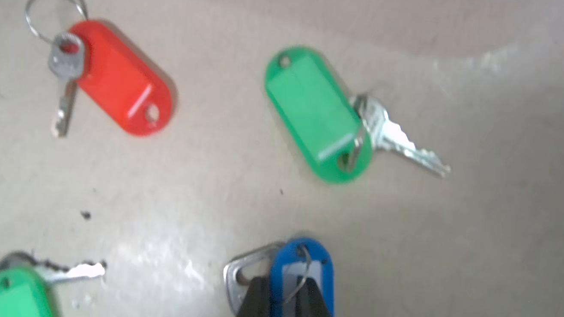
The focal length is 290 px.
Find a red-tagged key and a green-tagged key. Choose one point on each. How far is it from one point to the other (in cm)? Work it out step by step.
Red-tagged key: pixel (121, 83), depth ≈ 10.4 cm
Green-tagged key: pixel (323, 124), depth ≈ 9.8 cm
Offset in the image plane ≈ 7.4 cm
Depth offset = 10.4 - 9.8 = 0.6 cm
Distance = √(offset in the image plane² + depth offset²) = √(7.4² + 0.6²) = 7.4 cm
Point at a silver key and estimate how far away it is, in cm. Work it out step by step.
Pixel: (67, 63)
Opposite edges: (55, 137), (71, 33)
Size in the image = √((71 - 55)² + (137 - 33)²) = 105 px
True size ≈ 3.6 cm
Distance = focal length × true size / size in the image = 290 × 3.6 / 105 = 9.9 cm
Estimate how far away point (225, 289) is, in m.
0.103
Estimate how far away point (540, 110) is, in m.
0.100
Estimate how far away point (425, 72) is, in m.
0.103
